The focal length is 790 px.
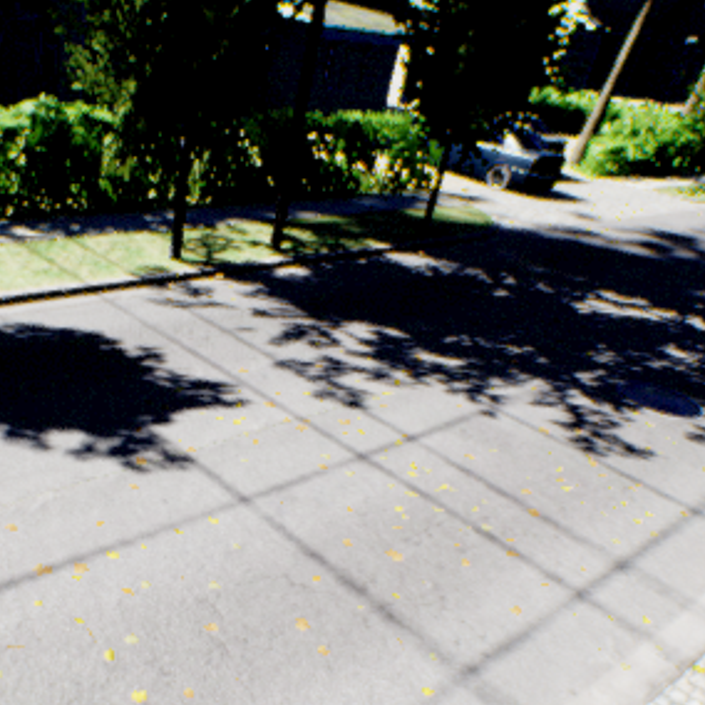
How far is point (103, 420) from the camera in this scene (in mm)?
8406

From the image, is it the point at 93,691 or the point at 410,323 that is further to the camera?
the point at 410,323

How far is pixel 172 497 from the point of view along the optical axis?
7352 mm

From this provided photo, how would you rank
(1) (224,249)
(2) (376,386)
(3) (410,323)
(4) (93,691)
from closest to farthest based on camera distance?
(4) (93,691) < (2) (376,386) < (3) (410,323) < (1) (224,249)

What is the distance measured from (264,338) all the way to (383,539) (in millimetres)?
4783

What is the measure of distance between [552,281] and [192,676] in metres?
13.7

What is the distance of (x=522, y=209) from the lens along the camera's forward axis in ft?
77.7

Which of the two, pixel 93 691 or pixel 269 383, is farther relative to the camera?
pixel 269 383

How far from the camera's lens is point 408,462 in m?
9.08

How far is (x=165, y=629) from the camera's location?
5678mm

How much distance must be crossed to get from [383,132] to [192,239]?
780cm

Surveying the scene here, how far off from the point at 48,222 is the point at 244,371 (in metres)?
6.18

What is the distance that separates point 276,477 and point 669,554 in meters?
4.04

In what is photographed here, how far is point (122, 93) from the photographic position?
12253 millimetres

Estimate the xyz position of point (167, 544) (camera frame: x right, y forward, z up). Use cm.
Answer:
(-162, 666, -169)

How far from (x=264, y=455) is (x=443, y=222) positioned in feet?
41.8

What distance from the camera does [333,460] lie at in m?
8.75

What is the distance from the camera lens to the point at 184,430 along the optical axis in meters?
8.62

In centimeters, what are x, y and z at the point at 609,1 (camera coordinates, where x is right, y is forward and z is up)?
(1453, 5664, 2012)

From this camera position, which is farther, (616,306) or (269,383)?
(616,306)

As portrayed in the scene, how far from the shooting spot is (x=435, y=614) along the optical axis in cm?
667

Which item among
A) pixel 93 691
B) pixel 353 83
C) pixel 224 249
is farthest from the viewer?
pixel 353 83

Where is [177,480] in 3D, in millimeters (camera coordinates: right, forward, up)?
(-1743, 7654, -1273)
